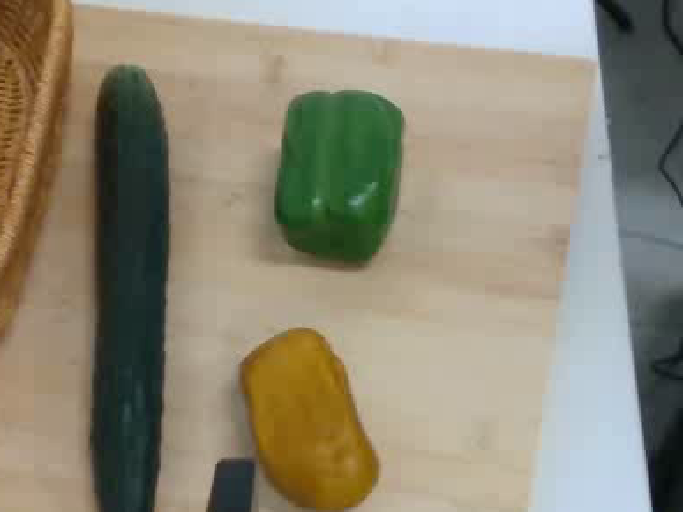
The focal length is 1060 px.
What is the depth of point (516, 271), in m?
0.578
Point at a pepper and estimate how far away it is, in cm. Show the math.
Location: (341, 149)
Edges: (328, 257), (349, 91)
Span in the image = sqrt((349 - 328)**2 + (257 - 91)**2) = 167 px
Physical span ~ 8.7 cm
Depth = focal length * physical span / span in the image = 1060 * 8.7 / 167 = 55.2 cm
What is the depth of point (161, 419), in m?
0.534
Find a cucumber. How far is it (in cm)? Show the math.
Location: (133, 180)
Edges: (98, 324), (163, 325)
Span in the image = sqrt((163 - 98)**2 + (325 - 324)**2) = 65 px
Physical span ~ 3.4 cm
Depth = focal length * physical span / span in the image = 1060 * 3.4 / 65 = 55.4 cm
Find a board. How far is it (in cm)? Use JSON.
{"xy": [440, 329], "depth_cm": 56.6}
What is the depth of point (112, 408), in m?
0.523
